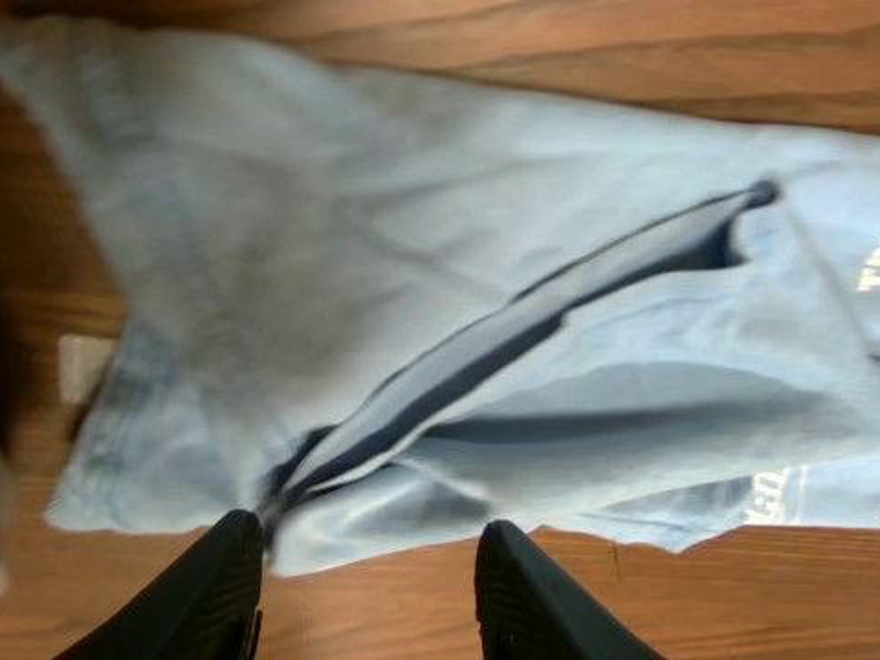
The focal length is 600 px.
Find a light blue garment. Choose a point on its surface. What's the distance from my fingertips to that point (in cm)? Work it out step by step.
Where the fingertips would meet: at (368, 542), depth ≈ 9.5 cm
Light blue garment: at (532, 308), depth ≈ 17.8 cm
Ahead = object depth − fingertip depth = 17.8 − 9.5 = 8.3 cm
Right of the fingertips ≈ 4.8 cm
Down from the fingertips ≈ -4.1 cm
Straight-line distance = √(ahead² + right² + down²) = √(8.3² + 4.8² + (-4.1)²) = 10.4 cm
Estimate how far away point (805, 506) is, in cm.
25.7
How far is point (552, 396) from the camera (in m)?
0.193
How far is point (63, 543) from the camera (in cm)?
23.0
